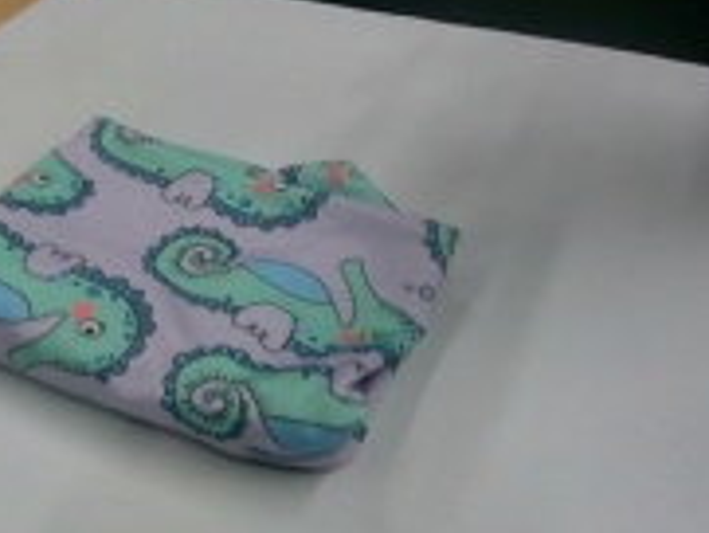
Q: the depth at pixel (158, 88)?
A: 50.3 cm
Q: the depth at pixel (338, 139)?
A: 46.8 cm
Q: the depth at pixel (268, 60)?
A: 53.2 cm
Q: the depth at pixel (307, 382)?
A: 29.3 cm
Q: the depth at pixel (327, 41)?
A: 55.6 cm
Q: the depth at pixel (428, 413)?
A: 33.0 cm
